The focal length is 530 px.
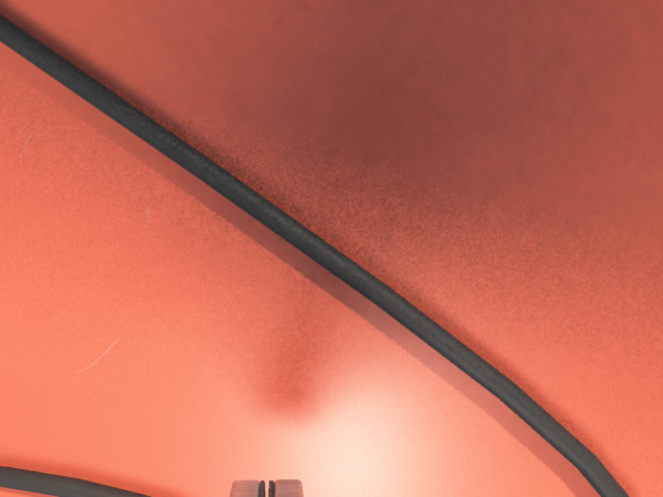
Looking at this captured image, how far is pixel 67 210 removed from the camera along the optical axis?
142mm

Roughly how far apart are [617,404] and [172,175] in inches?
5.16

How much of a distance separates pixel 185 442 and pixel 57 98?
10.4cm

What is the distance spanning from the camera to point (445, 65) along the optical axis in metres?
0.125

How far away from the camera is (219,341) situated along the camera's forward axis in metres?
0.148

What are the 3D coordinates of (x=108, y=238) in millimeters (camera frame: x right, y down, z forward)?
(-62, -3, 143)

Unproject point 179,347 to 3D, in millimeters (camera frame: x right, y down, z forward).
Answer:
(-44, 28, 149)

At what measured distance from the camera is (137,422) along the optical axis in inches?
6.17

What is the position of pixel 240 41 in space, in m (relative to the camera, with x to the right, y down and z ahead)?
(-0.022, -0.050, 0.128)

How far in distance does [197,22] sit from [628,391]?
0.472ft

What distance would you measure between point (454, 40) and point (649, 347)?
0.090 metres

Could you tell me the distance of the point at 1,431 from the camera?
162 mm

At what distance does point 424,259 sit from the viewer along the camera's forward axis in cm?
13.7

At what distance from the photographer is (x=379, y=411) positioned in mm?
149

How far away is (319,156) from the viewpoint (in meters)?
0.133

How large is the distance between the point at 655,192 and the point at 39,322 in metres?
0.167

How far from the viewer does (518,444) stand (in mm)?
148

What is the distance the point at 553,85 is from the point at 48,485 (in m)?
0.181
